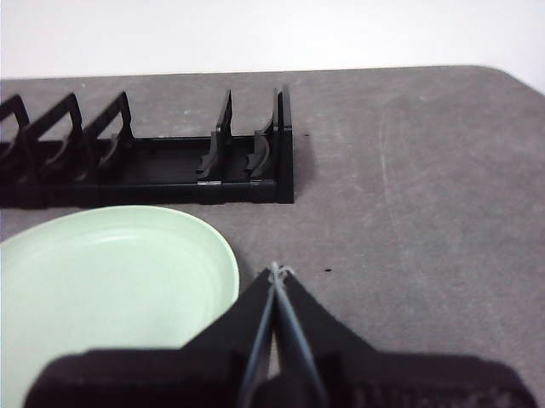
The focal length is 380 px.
**Give the lateral move that would center the gripper on the green plate at x=139, y=276.
1: left 10.6 cm
2: right 10.6 cm**
1

**How far is it from the fingertips to the black rack at x=152, y=178?
1: 57.8 cm
2: 30.7 cm
3: 16.3 cm
4: 109.0 cm**
2

**How far ahead of the fingertips, along the gripper's axis, is the green plate at x=139, y=276?
1: 13.8 cm
2: 7.3 cm**
1

